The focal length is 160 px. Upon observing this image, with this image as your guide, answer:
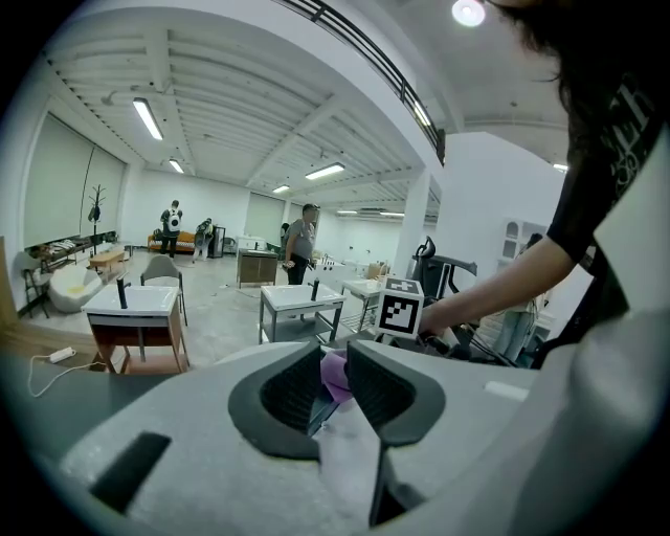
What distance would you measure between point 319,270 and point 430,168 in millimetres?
3387

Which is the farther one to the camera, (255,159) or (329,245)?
(329,245)

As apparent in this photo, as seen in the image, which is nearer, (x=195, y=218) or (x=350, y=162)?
(x=350, y=162)

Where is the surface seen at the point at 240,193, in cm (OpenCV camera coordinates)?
(-319.3, -237.7, 459.1)

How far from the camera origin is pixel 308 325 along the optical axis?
1.513m

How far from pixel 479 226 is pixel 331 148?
2903 mm

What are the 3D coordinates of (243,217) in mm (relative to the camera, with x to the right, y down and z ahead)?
(-3124, -1586, 4824)

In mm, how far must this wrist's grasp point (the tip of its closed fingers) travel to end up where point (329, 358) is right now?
192

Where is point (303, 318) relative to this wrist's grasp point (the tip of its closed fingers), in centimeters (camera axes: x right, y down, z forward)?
(-31.7, 47.2, 133.8)

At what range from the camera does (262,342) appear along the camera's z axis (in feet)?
4.589

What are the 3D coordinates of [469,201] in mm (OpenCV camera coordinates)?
(2353, -1097, 2183)

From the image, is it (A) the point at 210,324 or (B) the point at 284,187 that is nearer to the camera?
(A) the point at 210,324

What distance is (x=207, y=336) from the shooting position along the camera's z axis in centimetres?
142.8

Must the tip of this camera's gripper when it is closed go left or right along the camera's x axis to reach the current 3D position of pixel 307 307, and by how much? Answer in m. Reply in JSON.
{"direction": "left", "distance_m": 0.236}

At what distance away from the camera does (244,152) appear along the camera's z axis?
9.111 feet

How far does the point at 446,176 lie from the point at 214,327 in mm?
4543

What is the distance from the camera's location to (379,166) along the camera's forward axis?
2831 millimetres

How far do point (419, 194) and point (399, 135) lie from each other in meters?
0.888

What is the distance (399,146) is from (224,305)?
339.1 cm

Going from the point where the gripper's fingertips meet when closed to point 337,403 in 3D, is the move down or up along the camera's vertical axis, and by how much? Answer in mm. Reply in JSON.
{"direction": "down", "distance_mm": 220}

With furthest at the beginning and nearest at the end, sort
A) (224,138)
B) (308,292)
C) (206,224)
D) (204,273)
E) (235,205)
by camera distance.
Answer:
(235,205)
(206,224)
(204,273)
(224,138)
(308,292)

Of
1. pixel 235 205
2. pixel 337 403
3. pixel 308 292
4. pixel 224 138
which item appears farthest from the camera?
pixel 235 205

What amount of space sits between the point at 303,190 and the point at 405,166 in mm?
3185

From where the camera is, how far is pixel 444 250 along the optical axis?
2542mm

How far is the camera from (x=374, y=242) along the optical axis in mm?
5067

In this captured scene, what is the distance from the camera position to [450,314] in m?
0.211

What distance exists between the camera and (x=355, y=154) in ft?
8.372
